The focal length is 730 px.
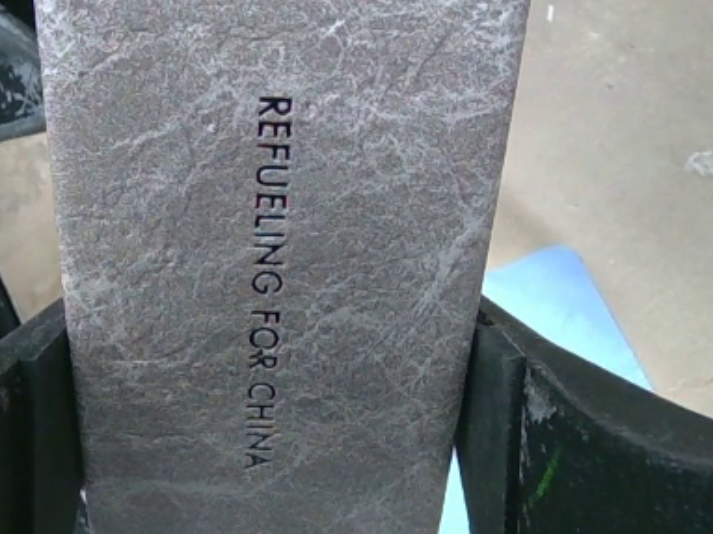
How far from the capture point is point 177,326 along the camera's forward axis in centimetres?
11.1

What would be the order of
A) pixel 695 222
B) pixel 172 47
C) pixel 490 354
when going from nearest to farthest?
1. pixel 172 47
2. pixel 490 354
3. pixel 695 222

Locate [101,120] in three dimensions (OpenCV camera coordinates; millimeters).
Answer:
(-35, -20, 95)

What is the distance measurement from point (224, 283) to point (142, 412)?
2.8 centimetres

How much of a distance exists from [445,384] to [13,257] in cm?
46.2

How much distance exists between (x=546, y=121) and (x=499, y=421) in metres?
0.297

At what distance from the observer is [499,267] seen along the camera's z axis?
0.373 m

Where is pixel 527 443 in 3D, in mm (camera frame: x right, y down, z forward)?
(21, 22, 96)

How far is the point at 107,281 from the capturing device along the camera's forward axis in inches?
4.20

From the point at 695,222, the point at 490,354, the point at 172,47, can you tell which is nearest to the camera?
the point at 172,47

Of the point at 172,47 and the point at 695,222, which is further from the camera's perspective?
the point at 695,222

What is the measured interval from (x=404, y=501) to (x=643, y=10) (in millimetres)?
321

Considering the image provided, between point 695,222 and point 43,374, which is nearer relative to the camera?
point 43,374

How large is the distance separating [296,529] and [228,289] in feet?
0.168

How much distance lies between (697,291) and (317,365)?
0.887 feet

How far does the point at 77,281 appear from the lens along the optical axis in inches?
4.19

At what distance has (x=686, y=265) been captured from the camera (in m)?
0.342

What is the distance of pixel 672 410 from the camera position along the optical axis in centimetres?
9.1

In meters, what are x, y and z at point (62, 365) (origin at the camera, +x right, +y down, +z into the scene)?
(-0.045, 0.015, 0.108)

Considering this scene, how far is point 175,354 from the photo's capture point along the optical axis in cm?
11.3

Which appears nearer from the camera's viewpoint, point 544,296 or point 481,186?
point 481,186

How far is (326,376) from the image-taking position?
118 millimetres

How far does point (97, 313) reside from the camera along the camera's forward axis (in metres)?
0.109
